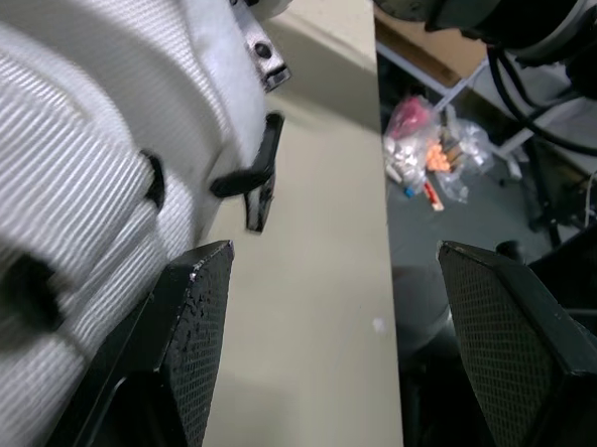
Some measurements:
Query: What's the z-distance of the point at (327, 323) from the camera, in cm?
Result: 15.7 cm or so.
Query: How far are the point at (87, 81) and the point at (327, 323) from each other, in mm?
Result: It's about 120 mm.
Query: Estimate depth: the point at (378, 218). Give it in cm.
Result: About 20.5 cm from the camera.
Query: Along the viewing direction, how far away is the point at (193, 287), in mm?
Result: 72 mm, roughly.
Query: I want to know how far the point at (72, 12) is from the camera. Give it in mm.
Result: It's roughly 67 mm from the lens.
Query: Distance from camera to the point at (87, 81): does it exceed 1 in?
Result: Yes.
